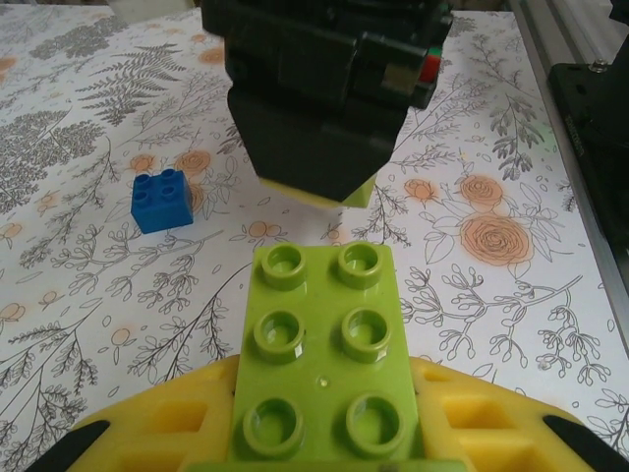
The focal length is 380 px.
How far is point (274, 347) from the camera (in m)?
0.07
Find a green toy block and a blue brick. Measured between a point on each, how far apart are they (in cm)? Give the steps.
Green toy block: pixel (314, 295), depth: about 8.0 cm
Blue brick: pixel (162, 200), depth: about 22.8 cm
Offset across the image: about 9.8 cm
Depth offset = 22.8 - 8.0 = 14.8 cm
Straight-line distance = sqrt(offset across the image^2 + depth offset^2) = sqrt(9.8^2 + 14.8^2) = 17.8 cm
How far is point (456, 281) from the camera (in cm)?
20.3
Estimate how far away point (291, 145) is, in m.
0.14
